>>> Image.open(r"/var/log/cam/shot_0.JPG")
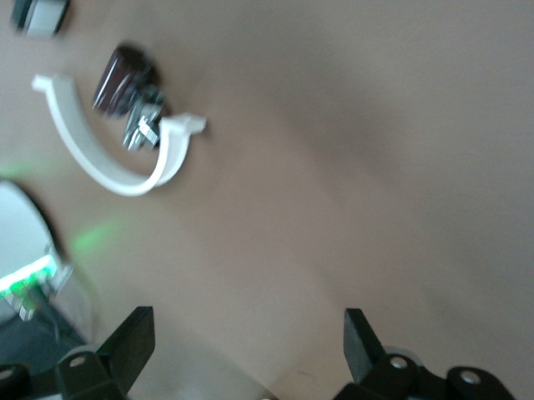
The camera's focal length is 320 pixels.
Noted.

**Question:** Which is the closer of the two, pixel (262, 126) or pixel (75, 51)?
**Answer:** Pixel (262, 126)

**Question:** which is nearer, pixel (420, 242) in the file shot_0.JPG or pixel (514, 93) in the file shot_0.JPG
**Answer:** Pixel (514, 93) in the file shot_0.JPG

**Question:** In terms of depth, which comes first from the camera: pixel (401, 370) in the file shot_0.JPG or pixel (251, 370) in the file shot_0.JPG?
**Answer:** Pixel (401, 370) in the file shot_0.JPG

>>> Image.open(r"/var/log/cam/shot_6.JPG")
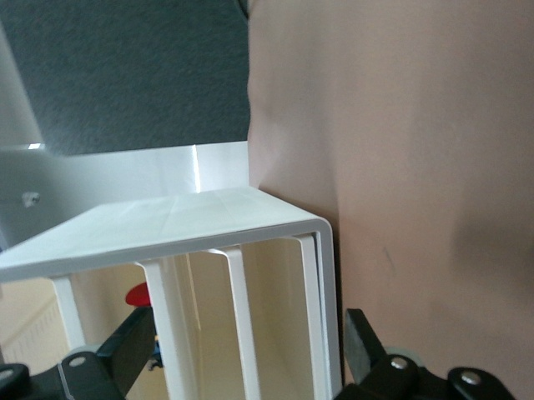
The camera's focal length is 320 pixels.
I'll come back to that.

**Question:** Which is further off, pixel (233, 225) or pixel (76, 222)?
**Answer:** Pixel (76, 222)

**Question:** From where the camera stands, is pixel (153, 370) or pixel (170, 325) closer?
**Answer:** Pixel (170, 325)

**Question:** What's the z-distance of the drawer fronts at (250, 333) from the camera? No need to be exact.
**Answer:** 28cm

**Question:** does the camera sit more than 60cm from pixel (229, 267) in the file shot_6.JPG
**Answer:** No

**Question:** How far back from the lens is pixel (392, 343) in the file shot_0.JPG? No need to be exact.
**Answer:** 26cm

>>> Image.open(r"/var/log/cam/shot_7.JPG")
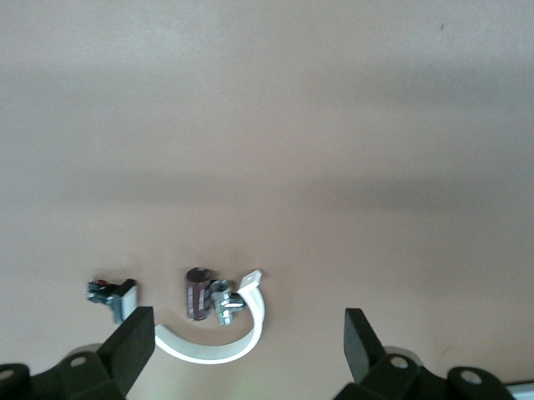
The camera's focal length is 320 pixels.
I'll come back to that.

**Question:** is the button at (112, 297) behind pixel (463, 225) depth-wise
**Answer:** Yes

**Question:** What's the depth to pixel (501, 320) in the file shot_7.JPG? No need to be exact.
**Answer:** 39cm

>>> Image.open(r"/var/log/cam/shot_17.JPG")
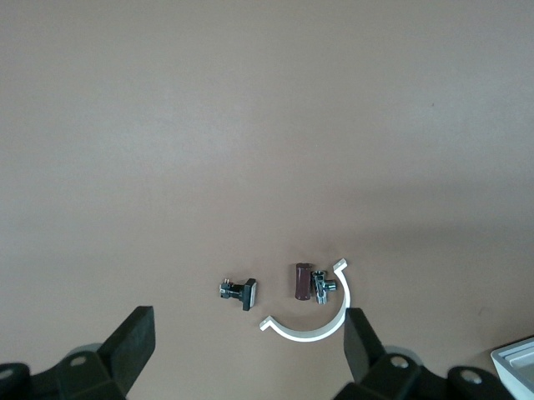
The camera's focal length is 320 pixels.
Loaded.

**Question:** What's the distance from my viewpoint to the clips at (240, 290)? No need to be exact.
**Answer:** 58cm

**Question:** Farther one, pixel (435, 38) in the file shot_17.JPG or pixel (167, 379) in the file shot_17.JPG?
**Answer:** Pixel (167, 379) in the file shot_17.JPG

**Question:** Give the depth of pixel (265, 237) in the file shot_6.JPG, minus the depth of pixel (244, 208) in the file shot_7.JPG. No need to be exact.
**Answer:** -9cm

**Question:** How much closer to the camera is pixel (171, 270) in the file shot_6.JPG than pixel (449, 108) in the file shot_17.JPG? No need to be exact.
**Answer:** 23cm

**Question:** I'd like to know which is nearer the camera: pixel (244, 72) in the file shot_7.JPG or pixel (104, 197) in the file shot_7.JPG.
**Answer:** Pixel (244, 72) in the file shot_7.JPG

